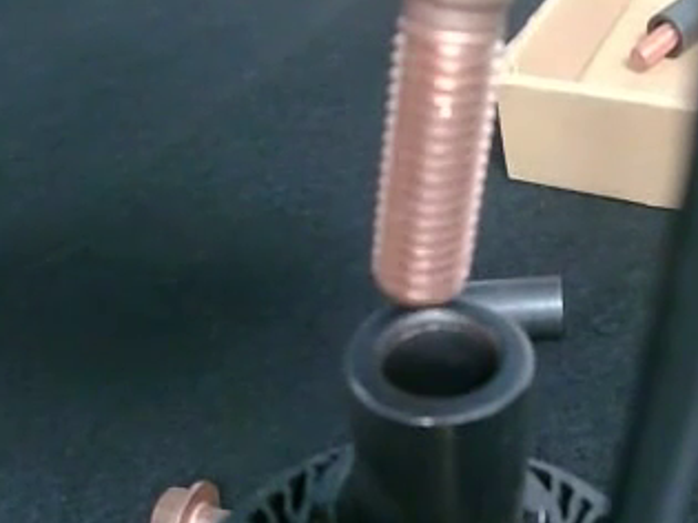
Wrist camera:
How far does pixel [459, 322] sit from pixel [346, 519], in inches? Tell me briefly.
The distance separating pixel [346, 519] and pixel [459, 322] is roughly 1 inch.
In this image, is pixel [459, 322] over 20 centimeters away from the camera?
No.
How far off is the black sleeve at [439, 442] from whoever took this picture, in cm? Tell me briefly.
In camera coordinates, the black sleeve at [439, 442] has a depth of 10 centimeters.
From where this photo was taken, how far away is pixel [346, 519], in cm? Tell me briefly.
From the viewpoint of this photo, pixel [346, 519] is 11 centimeters away.
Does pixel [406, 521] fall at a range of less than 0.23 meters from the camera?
Yes.
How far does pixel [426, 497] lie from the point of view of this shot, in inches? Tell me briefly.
The distance from the camera to pixel [426, 497] is 4 inches.
